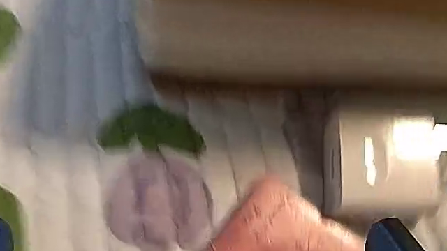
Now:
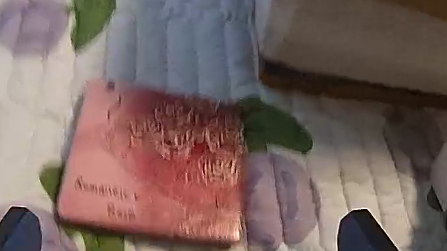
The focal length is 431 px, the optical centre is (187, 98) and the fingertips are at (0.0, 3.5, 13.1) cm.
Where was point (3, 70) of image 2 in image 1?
out of view
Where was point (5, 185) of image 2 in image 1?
out of view
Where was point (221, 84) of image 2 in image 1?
[116, 94]
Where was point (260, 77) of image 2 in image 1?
[154, 83]
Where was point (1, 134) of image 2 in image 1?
out of view
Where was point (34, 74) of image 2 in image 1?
out of view
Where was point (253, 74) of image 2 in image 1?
[146, 81]
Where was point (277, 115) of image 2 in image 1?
[169, 119]
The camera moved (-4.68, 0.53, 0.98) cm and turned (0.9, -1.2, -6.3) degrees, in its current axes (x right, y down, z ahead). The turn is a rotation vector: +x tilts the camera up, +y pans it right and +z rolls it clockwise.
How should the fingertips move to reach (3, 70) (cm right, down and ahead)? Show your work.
Same point in image 1: out of view, so can't triangulate
Depth ~ 18.1 cm
Right of the camera ~ -8.3 cm
Down from the camera ~ -1.3 cm
From the fingertips = (right, down, depth) - fingertips = (-8.3, -1.3, 18.1) - (0.0, 3.5, 13.1) = (-8.3, -4.8, 5.0) cm
Would closing now pinch that exact spot? no
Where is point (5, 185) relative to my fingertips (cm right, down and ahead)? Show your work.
Same point in image 1: out of view, so can't triangulate
Depth ~ 14.7 cm
Right of the camera ~ -6.7 cm
Down from the camera ~ 3.2 cm
From the fingertips = (right, down, depth) - fingertips = (-6.7, 3.2, 14.7) - (0.0, 3.5, 13.1) = (-6.7, -0.3, 1.6) cm
Would closing now pinch that exact spot? no
